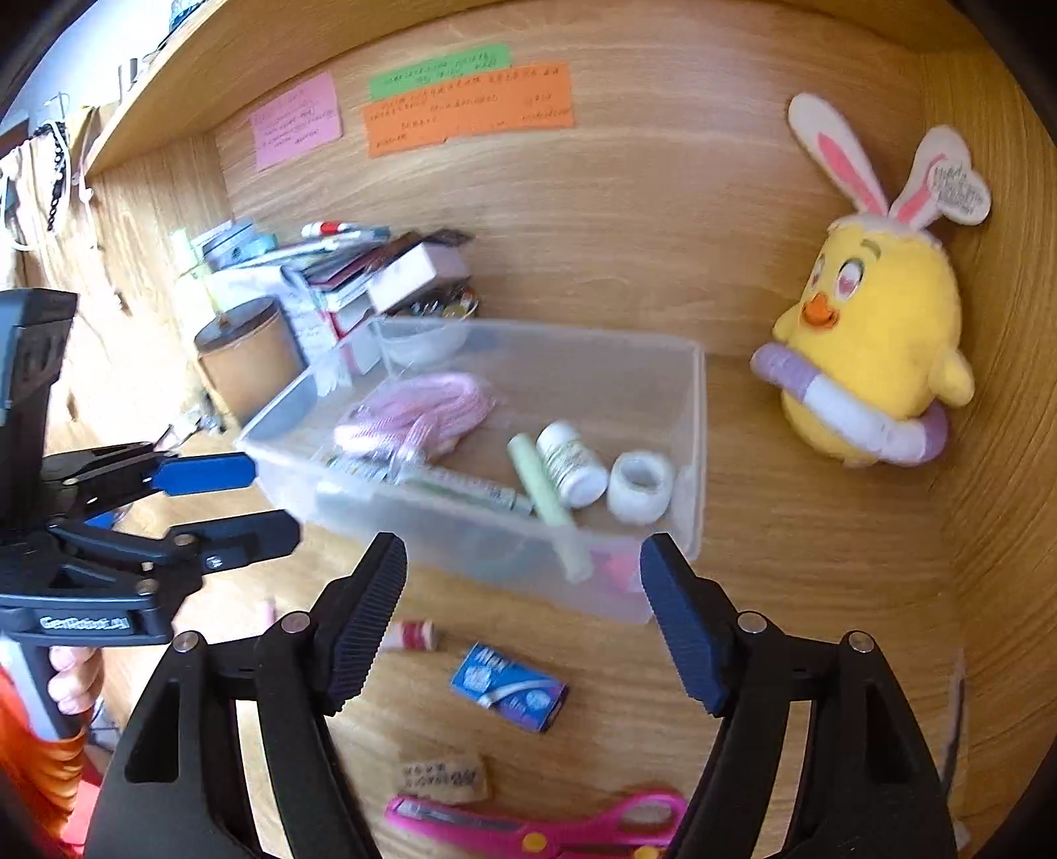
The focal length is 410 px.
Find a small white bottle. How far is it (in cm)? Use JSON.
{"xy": [578, 475], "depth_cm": 22.6}
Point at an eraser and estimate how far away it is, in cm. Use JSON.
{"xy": [456, 780], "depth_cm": 12.5}
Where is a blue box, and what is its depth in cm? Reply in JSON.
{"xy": [526, 696], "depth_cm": 15.8}
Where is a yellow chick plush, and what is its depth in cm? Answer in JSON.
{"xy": [864, 356], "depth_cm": 17.3}
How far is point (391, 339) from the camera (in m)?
0.331
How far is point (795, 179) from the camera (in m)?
0.227
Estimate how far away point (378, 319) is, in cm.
31.4
